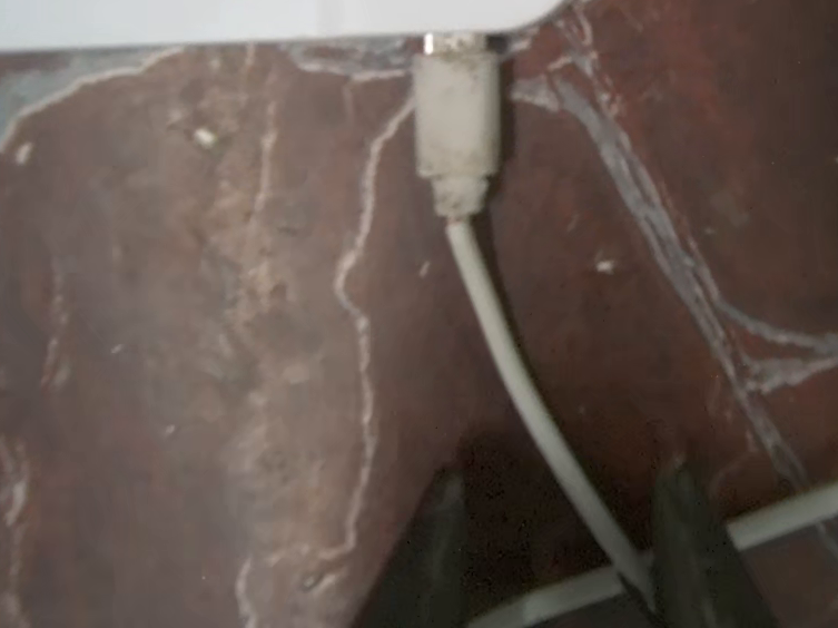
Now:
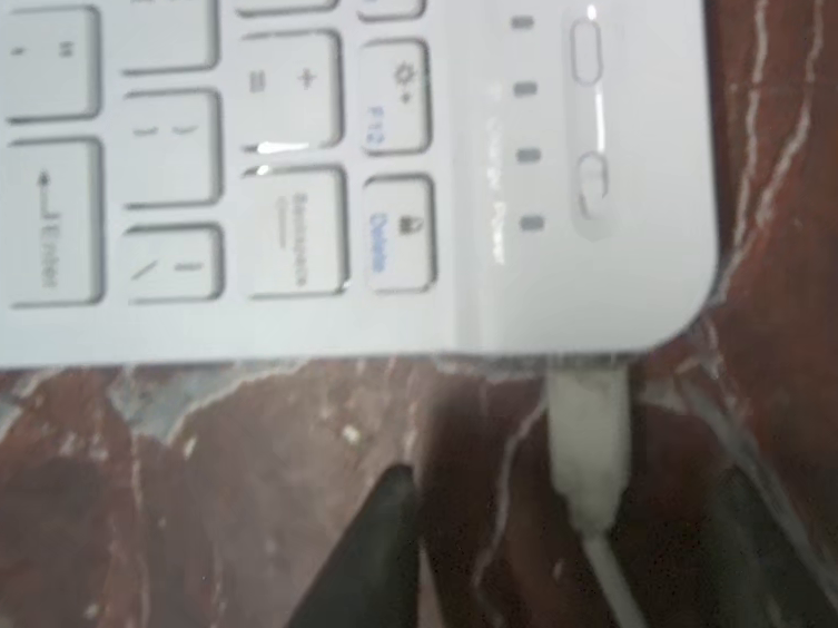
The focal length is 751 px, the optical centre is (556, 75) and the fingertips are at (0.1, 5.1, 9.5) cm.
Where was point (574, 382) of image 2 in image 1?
[441, 64]
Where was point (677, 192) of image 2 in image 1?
out of view
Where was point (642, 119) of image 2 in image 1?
out of view
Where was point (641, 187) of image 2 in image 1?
out of view
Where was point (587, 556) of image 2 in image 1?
[450, 243]
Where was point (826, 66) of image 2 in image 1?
out of view
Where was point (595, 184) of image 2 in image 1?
out of view
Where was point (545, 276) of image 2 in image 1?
out of view
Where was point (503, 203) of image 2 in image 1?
out of view
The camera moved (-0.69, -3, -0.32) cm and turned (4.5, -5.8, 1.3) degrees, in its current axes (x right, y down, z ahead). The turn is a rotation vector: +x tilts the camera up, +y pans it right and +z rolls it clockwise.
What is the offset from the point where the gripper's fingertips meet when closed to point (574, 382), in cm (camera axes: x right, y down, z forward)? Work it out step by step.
Same point in image 1: (441, 64)
Lens distortion: small, but non-square pixels can throw off triangulation
Depth by eye ~ 9.8 cm
Right of the camera ~ 0.2 cm
Down from the camera ~ 3.7 cm
From the fingertips = (right, down, depth) - fingertips = (0.2, 3.7, 9.8) - (0.1, 5.1, 9.5) = (0.1, -1.4, 0.3) cm
Between the fingers? maybe
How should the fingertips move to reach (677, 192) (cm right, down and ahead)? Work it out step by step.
Same point in image 1: out of view, so can't triangulate
Depth by eye ~ 9.4 cm
Right of the camera = (x - centre x) * depth / focal length = (677 - 556) * 9.4 / 751 = 1.5 cm
Down from the camera = (y - centre y) * depth / focal length = (192 - 75) * 9.4 / 751 = 1.5 cm
From the fingertips = (right, down, depth) - fingertips = (1.5, 1.5, 9.4) - (0.1, 5.1, 9.5) = (1.4, -3.6, -0.1) cm
Between the fingers? no
